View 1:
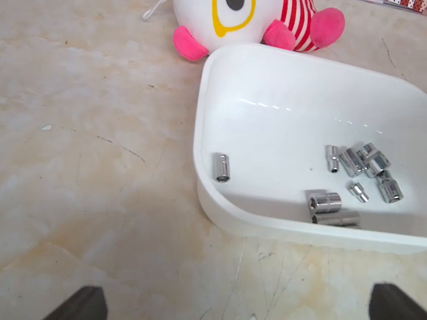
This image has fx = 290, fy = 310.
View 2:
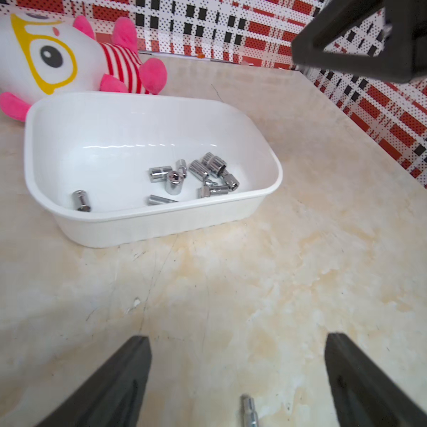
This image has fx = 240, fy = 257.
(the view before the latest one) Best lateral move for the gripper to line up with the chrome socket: right.
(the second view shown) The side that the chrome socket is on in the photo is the left.
